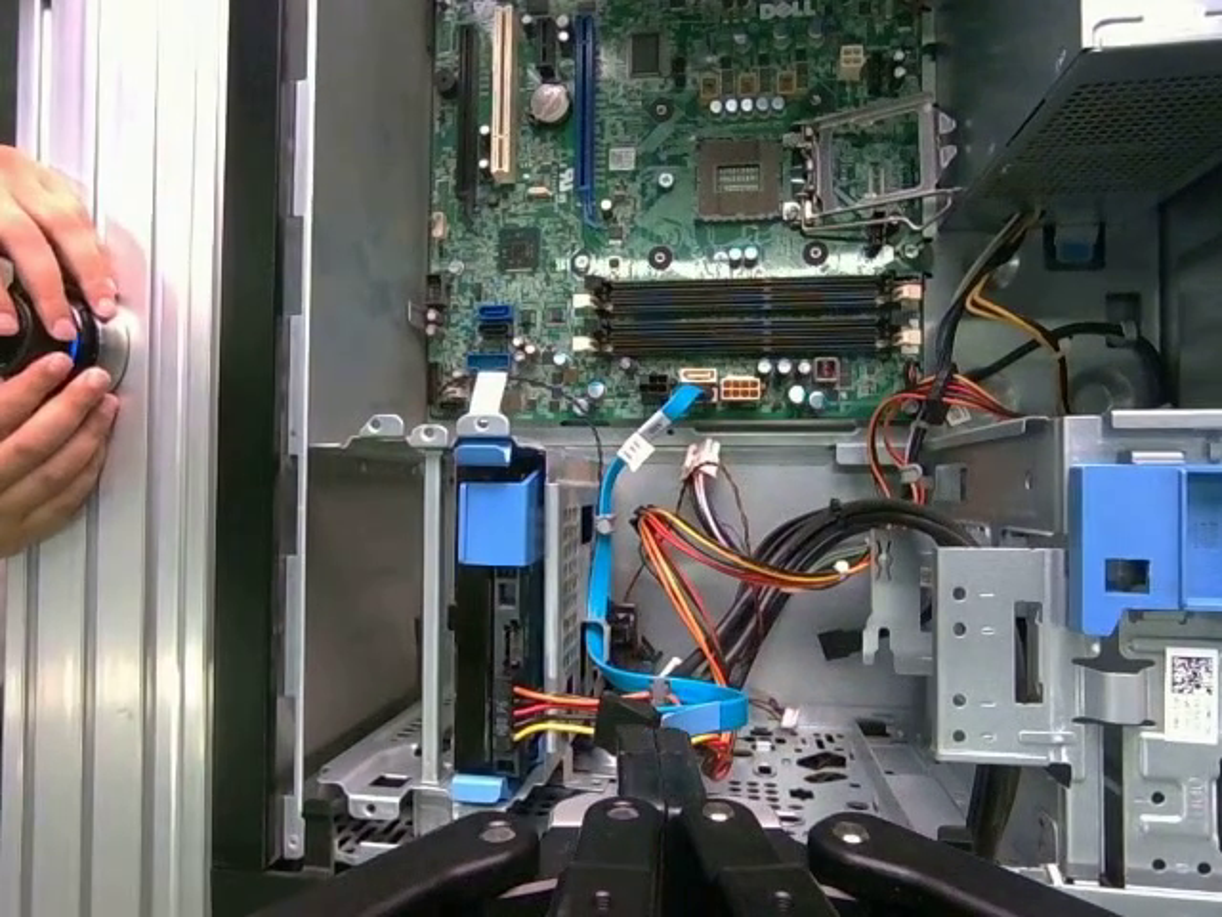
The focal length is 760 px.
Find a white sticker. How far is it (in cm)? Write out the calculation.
Pixel: (1190, 711)
Opposite edges: (1191, 648), (1191, 742)
Size in the image = 742 - 648 = 94 px
Actual size: about 2.6 cm
Depth = focal length * actual size / size in the image = 760 * 2.6 / 94 = 21.0 cm
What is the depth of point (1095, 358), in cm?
35.5
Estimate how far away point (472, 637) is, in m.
0.246
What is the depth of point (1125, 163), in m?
0.293
